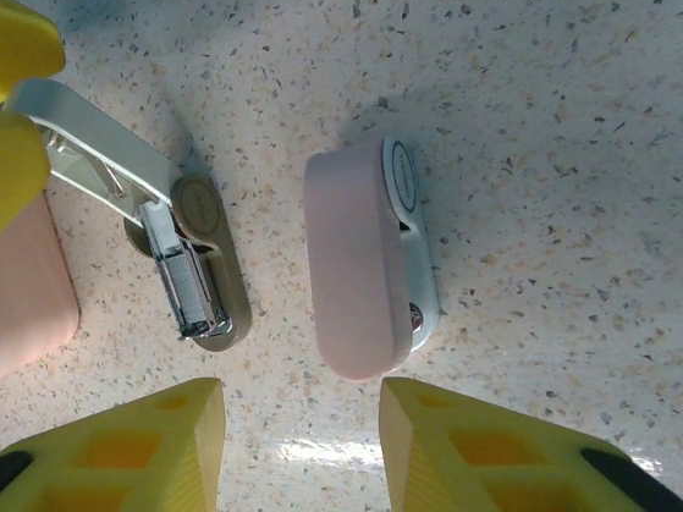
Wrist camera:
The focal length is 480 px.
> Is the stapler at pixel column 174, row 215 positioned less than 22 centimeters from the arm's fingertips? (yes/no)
yes
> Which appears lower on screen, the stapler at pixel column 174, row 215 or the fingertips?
the fingertips
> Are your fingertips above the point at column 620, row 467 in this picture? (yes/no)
yes
